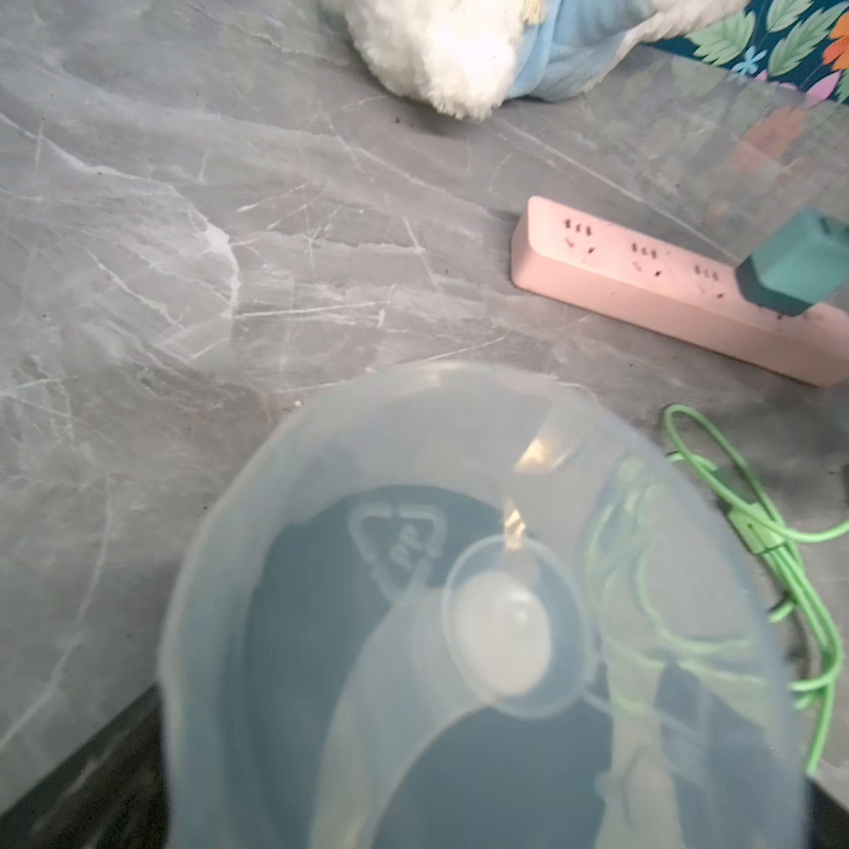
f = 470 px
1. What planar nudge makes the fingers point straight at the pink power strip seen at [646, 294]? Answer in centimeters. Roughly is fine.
Right by 12 cm, then up by 3 cm
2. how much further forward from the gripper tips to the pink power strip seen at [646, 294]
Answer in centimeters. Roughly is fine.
Around 20 cm
